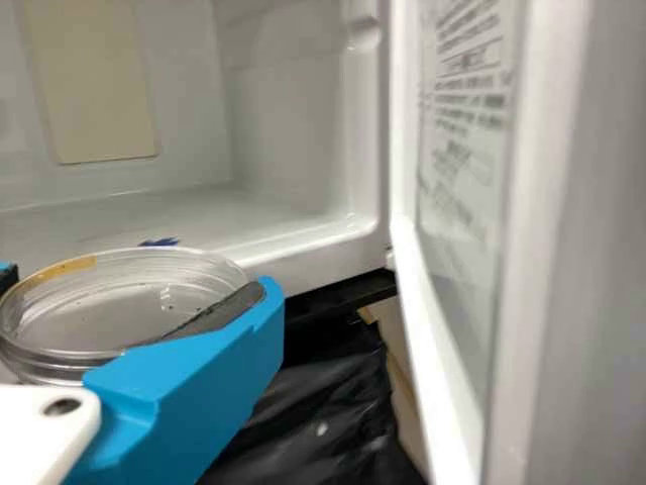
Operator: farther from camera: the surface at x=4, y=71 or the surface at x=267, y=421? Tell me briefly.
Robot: Looks like the surface at x=4, y=71.
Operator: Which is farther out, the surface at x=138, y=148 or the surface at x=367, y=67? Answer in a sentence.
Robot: That would be the surface at x=138, y=148.
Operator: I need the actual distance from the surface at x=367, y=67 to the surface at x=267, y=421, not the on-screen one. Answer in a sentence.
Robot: They're about 0.242 metres apart.
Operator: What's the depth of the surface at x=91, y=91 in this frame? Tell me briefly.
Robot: 0.455 metres, roughly.
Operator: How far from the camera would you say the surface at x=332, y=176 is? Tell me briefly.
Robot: Roughly 0.368 metres from the viewpoint.
